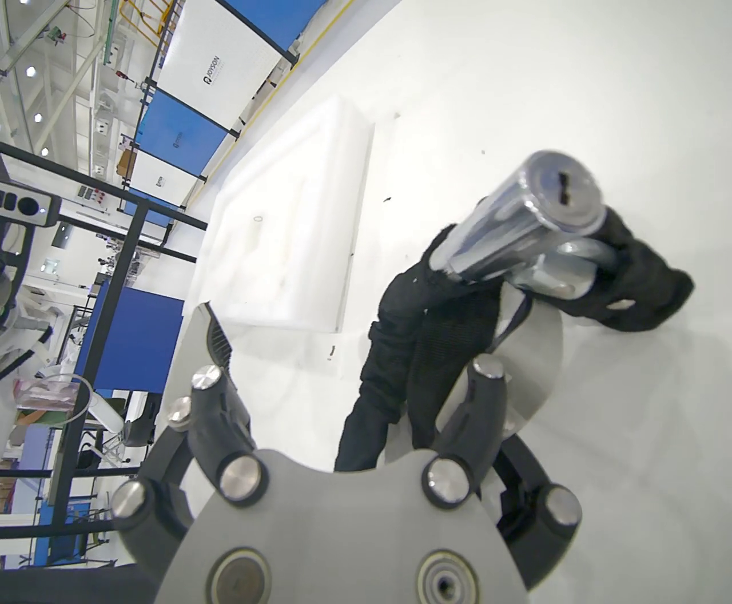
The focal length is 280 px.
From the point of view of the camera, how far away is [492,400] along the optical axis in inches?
2.67

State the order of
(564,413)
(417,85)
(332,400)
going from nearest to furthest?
(564,413)
(332,400)
(417,85)

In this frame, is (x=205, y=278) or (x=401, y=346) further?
(x=205, y=278)

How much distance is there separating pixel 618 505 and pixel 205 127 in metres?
4.876

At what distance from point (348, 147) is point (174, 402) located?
0.223 m

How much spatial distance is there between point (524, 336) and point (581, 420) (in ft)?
0.200

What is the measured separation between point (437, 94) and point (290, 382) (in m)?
0.267

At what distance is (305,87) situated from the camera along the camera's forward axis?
232.2 centimetres

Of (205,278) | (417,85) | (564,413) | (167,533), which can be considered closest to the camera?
(167,533)

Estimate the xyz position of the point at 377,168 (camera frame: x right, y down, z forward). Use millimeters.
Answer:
(22, -110, 233)

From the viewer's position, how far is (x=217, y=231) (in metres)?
0.423

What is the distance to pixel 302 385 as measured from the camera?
0.757 ft

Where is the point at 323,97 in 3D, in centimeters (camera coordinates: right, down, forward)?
(-3.7, -26.7, 35.7)

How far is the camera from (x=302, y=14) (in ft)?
8.070

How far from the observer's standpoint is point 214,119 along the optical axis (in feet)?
11.863

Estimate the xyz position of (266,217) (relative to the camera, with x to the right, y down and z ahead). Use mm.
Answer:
(-94, -87, 300)

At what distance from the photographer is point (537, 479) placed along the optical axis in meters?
0.074

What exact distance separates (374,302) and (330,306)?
1.35 inches

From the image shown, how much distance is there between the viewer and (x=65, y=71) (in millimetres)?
3853

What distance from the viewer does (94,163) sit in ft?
15.469

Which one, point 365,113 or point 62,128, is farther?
point 62,128

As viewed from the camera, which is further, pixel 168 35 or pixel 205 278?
pixel 168 35

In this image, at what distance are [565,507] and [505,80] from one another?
0.221 meters
